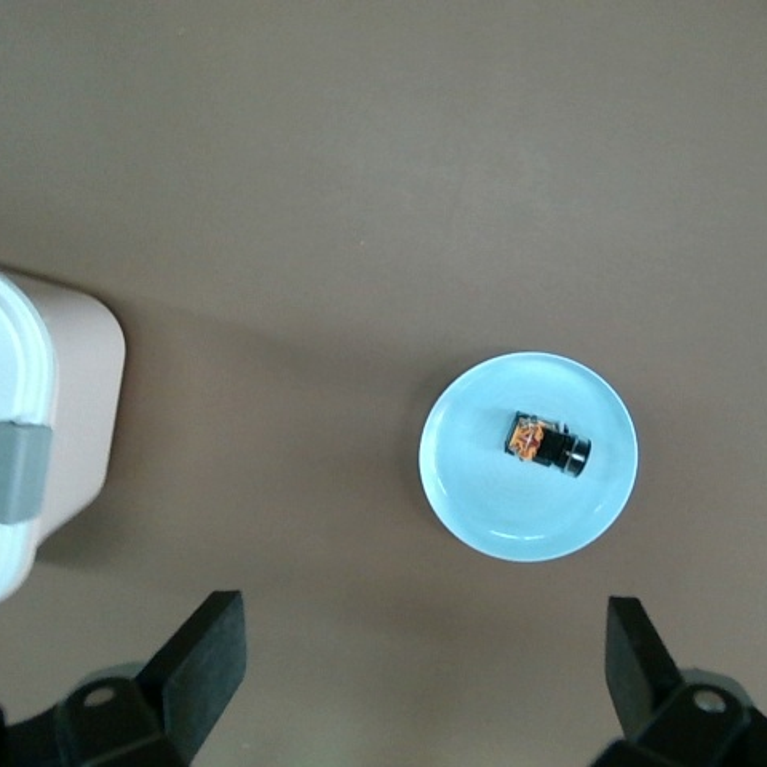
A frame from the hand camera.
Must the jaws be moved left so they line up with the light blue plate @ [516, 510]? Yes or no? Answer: no
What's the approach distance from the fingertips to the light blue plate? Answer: 0.368 meters
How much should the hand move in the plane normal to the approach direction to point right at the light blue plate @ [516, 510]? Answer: 0.053 meters to the right, 0.092 meters down
